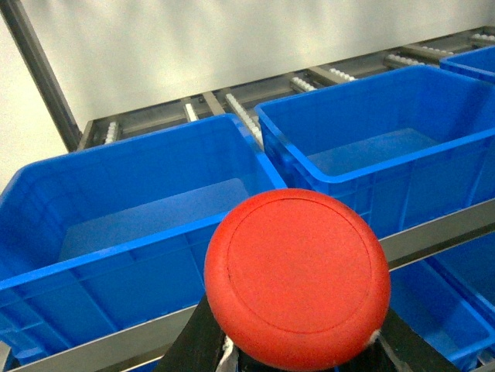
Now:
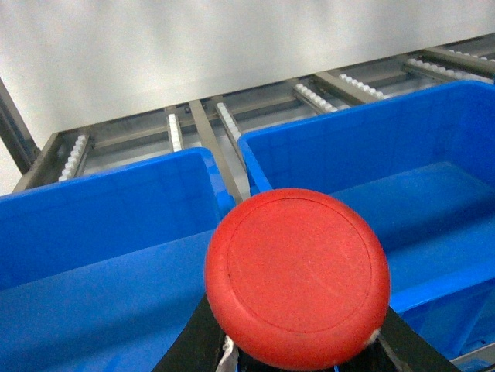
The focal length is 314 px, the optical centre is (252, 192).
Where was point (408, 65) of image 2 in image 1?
[388, 60]
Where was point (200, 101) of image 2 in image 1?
[212, 92]
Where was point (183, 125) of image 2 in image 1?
[198, 113]
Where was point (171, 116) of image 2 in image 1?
[188, 105]
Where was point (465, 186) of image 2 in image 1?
[423, 144]
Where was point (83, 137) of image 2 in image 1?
[114, 124]
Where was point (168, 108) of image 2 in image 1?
[184, 99]
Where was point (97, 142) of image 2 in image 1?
[125, 129]
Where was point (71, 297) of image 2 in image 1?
[135, 224]
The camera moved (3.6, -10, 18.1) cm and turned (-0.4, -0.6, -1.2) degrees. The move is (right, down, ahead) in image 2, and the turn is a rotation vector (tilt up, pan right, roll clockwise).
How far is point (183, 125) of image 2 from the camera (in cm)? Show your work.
Match in image 1: (198, 113)
Lens distortion: small
Without the rotation = (198, 113) rotated by (0.4, 0.6, 1.2) degrees = (203, 110)
Parallax in x = 203 - 183 = 20 px
Pixels from centre = 203 - 252 = -49 px
Depth = (focal length · move right - pixels from centre · move ahead) / parallax = (314 · 3.6 - (-49) · 18.1) / 20 = (1130.4 - (-886.9)) / 20 = 2017.3 / 20 = 100.9 cm
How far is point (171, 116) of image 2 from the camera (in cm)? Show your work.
Match in image 1: (188, 105)
Lens distortion: small
Without the rotation = (188, 105) rotated by (0.4, 0.6, 1.2) degrees = (193, 102)
Parallax in x = 193 - 171 = 22 px
Pixels from centre = 193 - 252 = -59 px
Depth = (focal length · move right - pixels from centre · move ahead) / parallax = (314 · 3.6 - (-59) · 18.1) / 22 = (1130.4 - (-1067.9)) / 22 = 2198.3 / 22 = 99.9 cm
